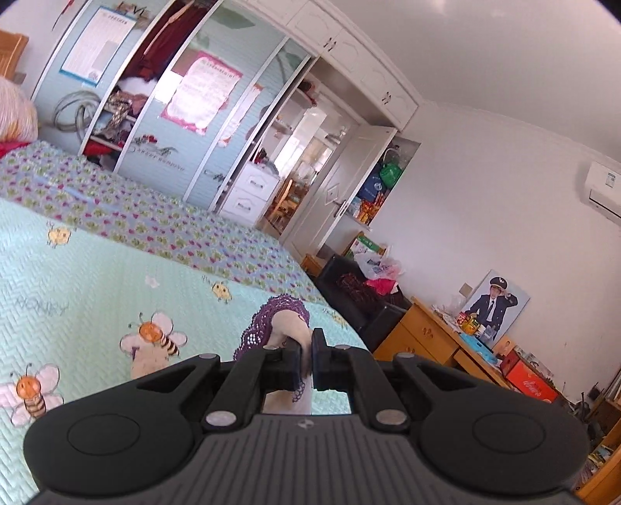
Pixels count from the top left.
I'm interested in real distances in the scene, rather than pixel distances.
Measured point to point, point <295, 469> and point <449, 345> are 1.59m apart.
Point <148, 95> lies at roughly 1.77m from the camera.
Seen from the camera, point <209, 199> lies at a depth of 2.39m.
